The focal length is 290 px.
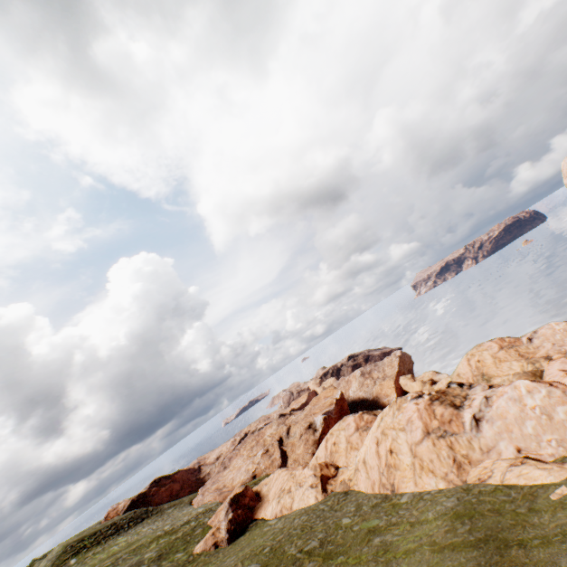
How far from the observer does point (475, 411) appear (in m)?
22.2

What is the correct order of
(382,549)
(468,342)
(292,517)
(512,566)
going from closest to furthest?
(512,566) < (382,549) < (292,517) < (468,342)

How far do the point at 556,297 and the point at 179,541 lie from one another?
9149 cm

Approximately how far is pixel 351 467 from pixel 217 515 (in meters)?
20.7

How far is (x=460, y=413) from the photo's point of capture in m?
22.7

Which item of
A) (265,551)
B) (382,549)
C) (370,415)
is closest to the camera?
(382,549)

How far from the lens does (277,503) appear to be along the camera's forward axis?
32.6m

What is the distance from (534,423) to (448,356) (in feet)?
219

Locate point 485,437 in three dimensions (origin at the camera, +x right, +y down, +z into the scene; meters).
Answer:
(14.63, 11.16, 20.79)

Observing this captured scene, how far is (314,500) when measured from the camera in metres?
28.8

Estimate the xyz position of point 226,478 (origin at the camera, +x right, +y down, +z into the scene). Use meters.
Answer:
(-11.44, 39.60, 58.52)

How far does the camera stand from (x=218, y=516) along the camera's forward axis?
37112mm

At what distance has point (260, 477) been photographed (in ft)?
167

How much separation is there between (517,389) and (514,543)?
12645 mm

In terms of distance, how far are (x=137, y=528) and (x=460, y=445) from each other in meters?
58.1

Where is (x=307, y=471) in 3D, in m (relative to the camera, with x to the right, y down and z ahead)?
(2.81, 21.38, 32.72)

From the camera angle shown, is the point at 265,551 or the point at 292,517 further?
the point at 292,517

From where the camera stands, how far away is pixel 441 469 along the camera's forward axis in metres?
21.4

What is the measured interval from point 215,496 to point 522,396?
1967 inches

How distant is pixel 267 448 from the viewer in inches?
2313

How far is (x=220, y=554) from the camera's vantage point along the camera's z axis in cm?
2706

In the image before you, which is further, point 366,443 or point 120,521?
point 120,521

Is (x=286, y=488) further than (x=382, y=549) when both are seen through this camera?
Yes
